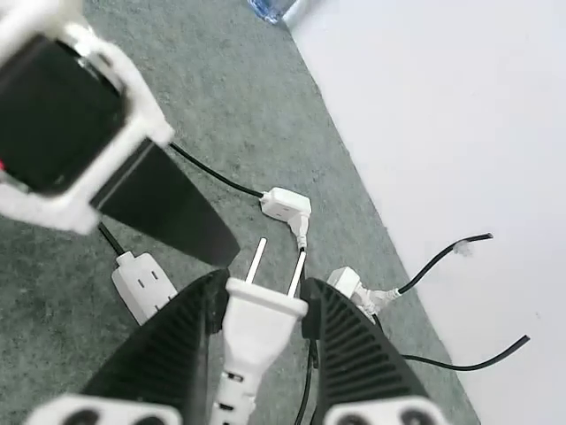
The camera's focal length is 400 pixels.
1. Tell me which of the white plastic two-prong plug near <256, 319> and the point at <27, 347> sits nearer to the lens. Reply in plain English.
Looks like the white plastic two-prong plug near <256, 319>.
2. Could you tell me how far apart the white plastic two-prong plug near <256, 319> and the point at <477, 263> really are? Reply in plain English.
Roughly 45.1 centimeters.
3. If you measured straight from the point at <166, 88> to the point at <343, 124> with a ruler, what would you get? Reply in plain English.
Around 26.9 centimeters.
